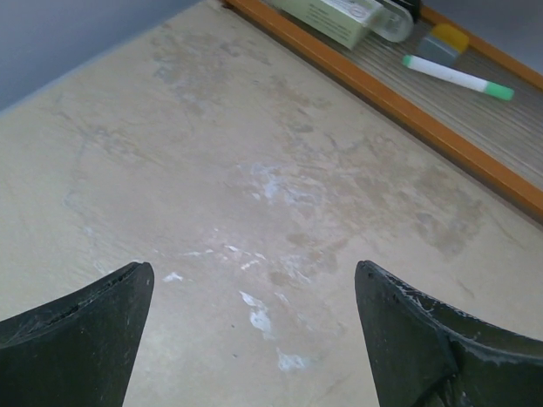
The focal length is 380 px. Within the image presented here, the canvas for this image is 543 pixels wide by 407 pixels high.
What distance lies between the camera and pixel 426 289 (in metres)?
0.309

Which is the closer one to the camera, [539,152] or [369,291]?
[369,291]

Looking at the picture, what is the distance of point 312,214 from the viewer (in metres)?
0.326

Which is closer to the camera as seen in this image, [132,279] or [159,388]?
[132,279]

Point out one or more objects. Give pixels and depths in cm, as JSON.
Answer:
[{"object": "box", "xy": [335, 10], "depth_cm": 38.6}, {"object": "green-capped marker", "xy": [458, 78], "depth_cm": 40.8}]

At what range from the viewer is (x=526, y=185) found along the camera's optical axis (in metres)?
0.352

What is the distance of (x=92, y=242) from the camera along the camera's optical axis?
0.936 feet

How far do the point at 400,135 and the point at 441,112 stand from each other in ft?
0.183

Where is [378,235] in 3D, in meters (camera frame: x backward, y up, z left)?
(-0.327, -0.028, -0.093)

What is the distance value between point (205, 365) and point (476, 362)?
226 millimetres

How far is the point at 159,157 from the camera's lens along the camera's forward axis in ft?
1.086

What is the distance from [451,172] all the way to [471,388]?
34.9 centimetres

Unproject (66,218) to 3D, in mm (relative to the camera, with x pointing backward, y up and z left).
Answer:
(-291, -12, 160)

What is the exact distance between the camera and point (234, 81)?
1.275 ft

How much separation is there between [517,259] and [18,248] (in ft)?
1.362

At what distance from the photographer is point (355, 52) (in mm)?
408

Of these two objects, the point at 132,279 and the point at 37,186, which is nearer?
the point at 132,279

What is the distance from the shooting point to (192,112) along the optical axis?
36.1cm
